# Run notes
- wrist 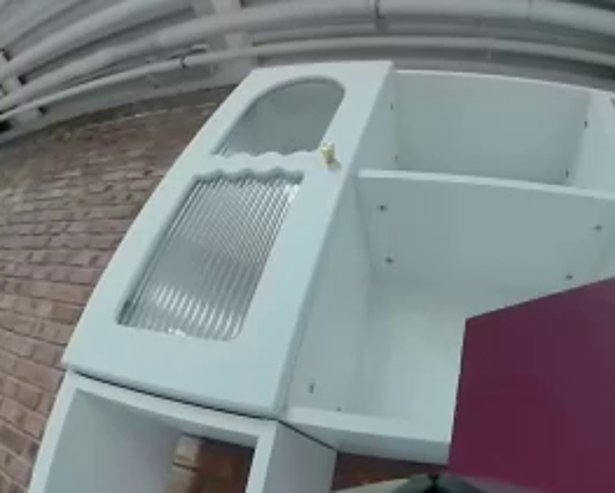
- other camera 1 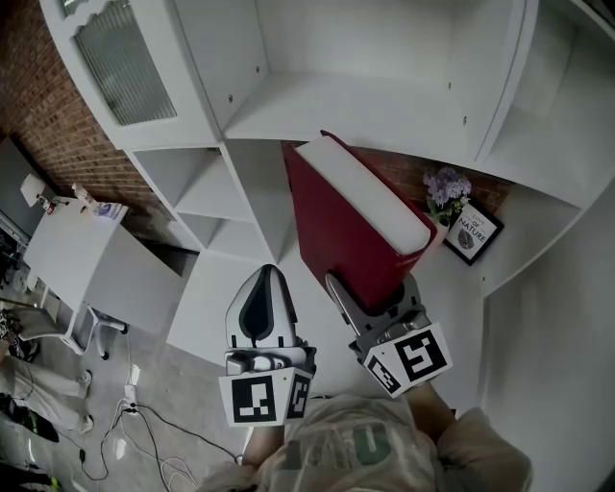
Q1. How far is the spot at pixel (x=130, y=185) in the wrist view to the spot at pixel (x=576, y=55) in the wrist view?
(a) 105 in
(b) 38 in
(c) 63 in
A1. (c) 63 in

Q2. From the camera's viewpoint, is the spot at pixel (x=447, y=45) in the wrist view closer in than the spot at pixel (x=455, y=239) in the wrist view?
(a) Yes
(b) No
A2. (b) No

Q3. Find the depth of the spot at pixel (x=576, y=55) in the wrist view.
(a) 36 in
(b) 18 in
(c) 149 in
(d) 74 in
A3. (a) 36 in

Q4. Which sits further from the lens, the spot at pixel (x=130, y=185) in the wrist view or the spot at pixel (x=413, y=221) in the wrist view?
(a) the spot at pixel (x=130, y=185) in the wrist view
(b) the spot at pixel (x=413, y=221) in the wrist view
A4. (a) the spot at pixel (x=130, y=185) in the wrist view

